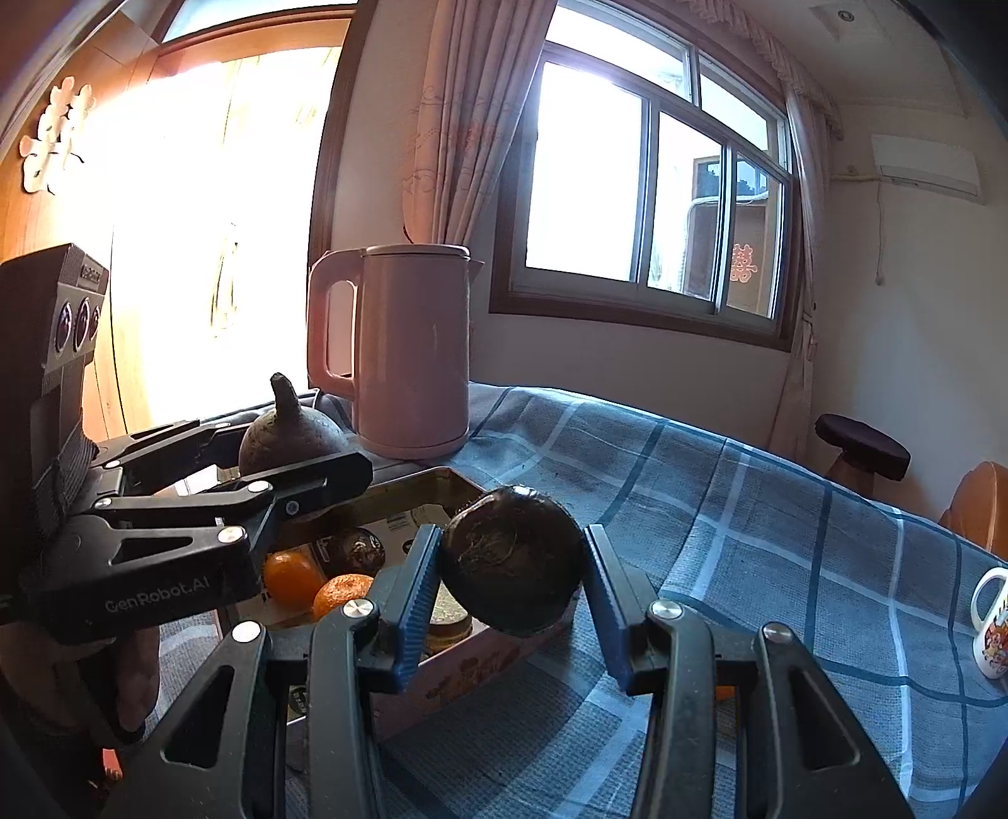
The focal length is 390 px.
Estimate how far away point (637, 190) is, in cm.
125.1
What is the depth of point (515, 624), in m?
0.101
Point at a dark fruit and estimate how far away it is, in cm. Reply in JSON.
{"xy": [512, 555], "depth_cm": 10.1}
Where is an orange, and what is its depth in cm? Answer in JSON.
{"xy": [292, 578], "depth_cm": 19.0}
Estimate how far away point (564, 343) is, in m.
1.281
